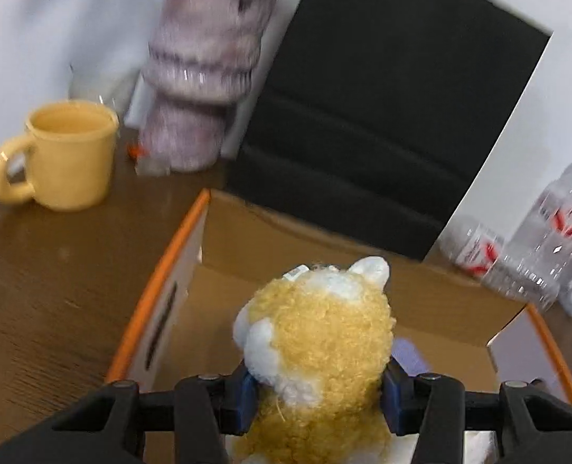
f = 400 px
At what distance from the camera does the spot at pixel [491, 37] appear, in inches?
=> Its depth is about 13.2 in.
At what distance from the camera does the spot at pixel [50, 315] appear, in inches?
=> Its depth is about 9.7 in.
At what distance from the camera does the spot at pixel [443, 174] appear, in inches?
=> Its depth is about 16.2 in.
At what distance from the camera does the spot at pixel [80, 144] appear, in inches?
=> Its depth is about 12.3 in.
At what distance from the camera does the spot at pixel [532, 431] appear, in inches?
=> Its depth is about 2.5 in.
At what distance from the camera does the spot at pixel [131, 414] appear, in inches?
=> Its depth is about 3.2 in.
